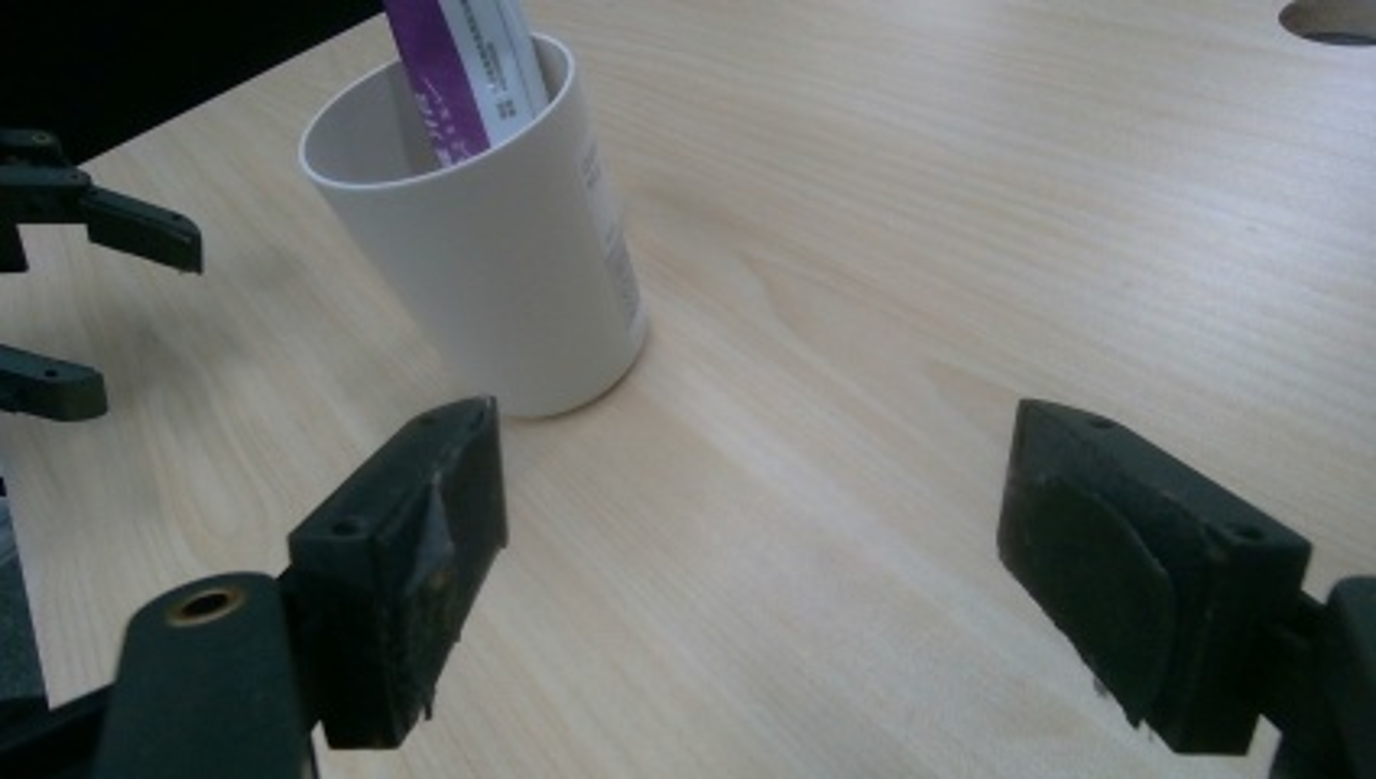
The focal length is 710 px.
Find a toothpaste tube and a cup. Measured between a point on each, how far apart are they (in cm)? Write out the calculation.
Toothpaste tube: at (465, 47), depth ~ 19.1 cm
Cup: at (488, 238), depth ~ 17.9 cm
Gap in the image plane ~ 5.5 cm
Depth gap = 19.1 - 17.9 = 1.2 cm
Straight-line distance = sqrt(gap in the image plane**2 + depth gap**2) = sqrt(5.5**2 + 1.2**2) = 5.6 cm
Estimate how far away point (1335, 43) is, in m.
0.29
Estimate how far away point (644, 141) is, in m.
0.34
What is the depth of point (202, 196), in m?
0.39
